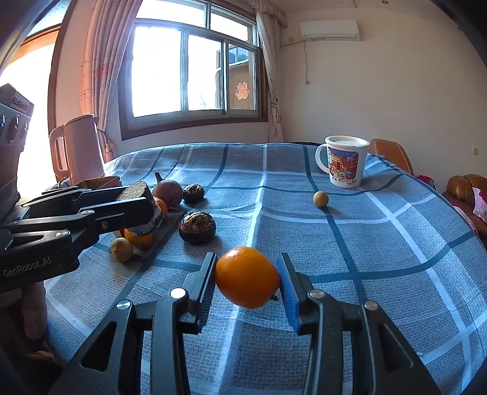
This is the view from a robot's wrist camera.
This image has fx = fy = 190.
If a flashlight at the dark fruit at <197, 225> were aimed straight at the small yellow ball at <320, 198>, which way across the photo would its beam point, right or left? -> right
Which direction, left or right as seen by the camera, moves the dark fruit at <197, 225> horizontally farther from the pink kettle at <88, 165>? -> right
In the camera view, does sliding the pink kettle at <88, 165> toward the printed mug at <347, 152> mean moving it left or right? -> right
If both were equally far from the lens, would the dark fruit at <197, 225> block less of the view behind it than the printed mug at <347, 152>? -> yes
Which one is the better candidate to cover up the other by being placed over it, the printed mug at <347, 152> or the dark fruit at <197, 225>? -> the printed mug
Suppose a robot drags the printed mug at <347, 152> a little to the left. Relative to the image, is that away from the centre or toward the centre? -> toward the centre
